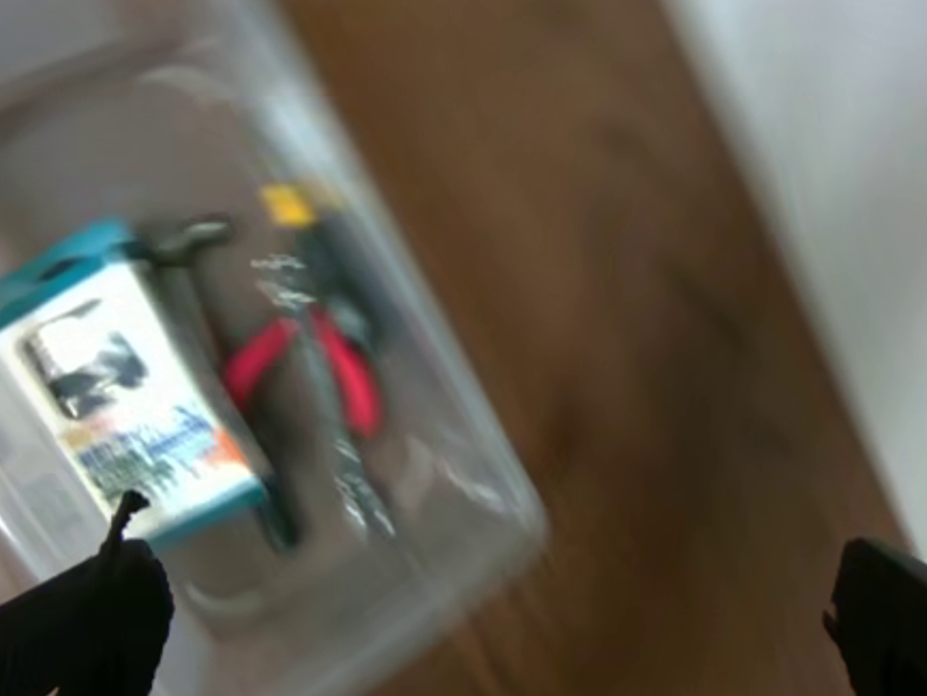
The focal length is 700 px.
**Is the container at 56,95 on the gripper's right or left side? Answer in a sentence.**
Horizontally, the container at 56,95 is offset from the gripper to the left.

**If the gripper moves 10 cm in the direction it points, is it still short of the container at 56,95, or not?**
Yes.

